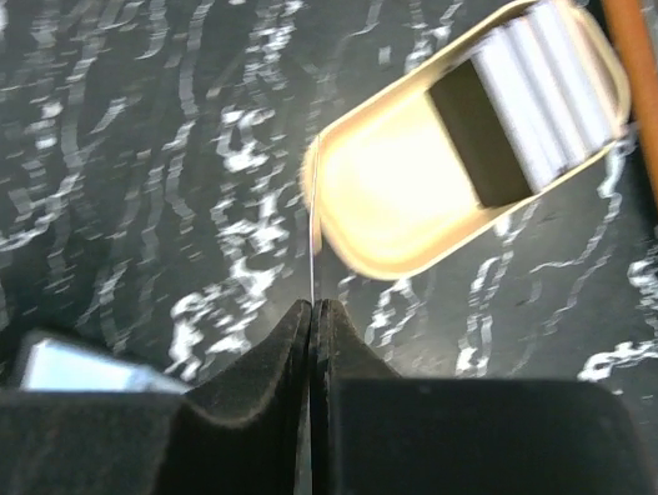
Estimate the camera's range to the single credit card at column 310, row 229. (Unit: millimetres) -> Approx. 331 millimetres.
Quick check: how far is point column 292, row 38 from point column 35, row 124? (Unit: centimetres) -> Approx. 18.7 centimetres.
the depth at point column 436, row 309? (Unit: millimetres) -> Approx. 338 millimetres.
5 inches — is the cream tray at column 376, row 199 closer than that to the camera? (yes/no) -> No.
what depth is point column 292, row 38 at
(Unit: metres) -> Approx. 0.324 metres.
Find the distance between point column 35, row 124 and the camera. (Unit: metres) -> Approx. 0.341 metres.
